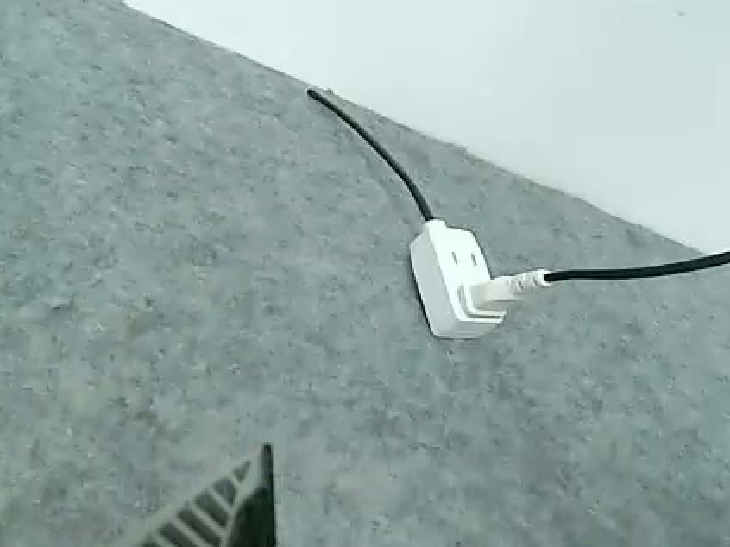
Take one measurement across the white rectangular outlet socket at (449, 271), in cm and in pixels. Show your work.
Actual size ≈ 5.7 cm
Edge pixels: (433, 221), (472, 338)
Size in the image = √((472 − 433)² + (338 − 221)²) = 123 px
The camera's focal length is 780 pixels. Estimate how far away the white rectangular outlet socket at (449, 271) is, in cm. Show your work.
Depth = focal length × actual size ÷ size in the image = 780 × 5.7 ÷ 123 = 36.1 cm
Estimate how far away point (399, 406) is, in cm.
30.7
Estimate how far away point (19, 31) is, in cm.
34.9
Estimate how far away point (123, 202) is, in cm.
30.7
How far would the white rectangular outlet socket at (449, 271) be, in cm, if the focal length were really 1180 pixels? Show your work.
Depth = focal length × actual size ÷ size in the image = 1180 × 5.7 ÷ 123 = 54.7 cm
